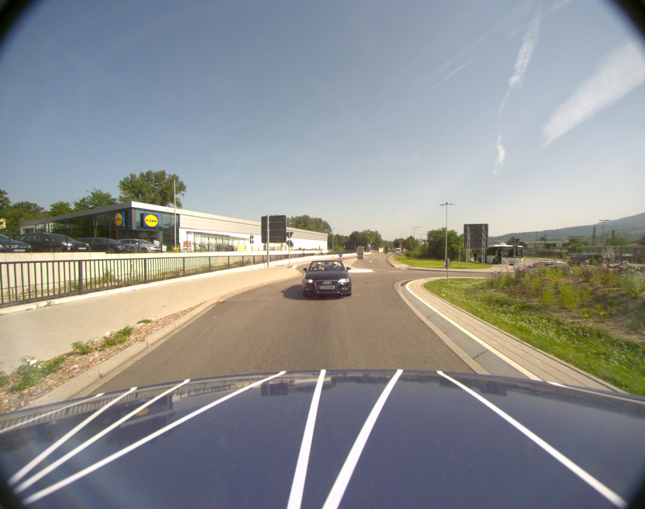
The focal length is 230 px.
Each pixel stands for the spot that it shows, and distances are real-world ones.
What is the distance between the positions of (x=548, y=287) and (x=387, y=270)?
21.6 metres

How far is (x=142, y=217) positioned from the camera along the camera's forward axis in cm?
3169

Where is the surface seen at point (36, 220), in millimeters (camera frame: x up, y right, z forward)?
(8569, -67047, 52866)

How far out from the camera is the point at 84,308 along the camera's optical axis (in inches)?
276

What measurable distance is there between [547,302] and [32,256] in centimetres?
2304

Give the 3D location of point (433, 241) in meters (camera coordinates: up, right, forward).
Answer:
(3.42, 23.74, 48.83)

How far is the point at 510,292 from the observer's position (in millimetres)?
8006

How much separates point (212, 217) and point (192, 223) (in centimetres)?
418

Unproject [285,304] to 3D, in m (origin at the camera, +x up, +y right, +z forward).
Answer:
(-1.63, -1.32, 7.82)

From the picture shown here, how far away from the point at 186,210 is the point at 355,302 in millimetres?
38895

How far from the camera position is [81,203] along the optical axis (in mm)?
61493

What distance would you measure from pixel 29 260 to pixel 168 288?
9.26 meters

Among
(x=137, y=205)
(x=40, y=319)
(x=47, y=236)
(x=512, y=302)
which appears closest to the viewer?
(x=40, y=319)

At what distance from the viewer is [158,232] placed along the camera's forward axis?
3391cm

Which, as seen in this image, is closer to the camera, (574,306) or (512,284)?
(574,306)

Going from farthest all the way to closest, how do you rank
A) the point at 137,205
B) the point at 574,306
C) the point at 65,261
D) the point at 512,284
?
the point at 137,205 > the point at 65,261 > the point at 512,284 > the point at 574,306

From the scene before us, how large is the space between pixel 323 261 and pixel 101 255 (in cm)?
3183

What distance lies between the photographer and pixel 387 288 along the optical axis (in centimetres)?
1177

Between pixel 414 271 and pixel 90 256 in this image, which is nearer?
pixel 90 256

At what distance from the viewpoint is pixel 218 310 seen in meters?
7.19

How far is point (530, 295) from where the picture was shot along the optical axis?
7540 millimetres

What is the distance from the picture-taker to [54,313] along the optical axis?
640 cm
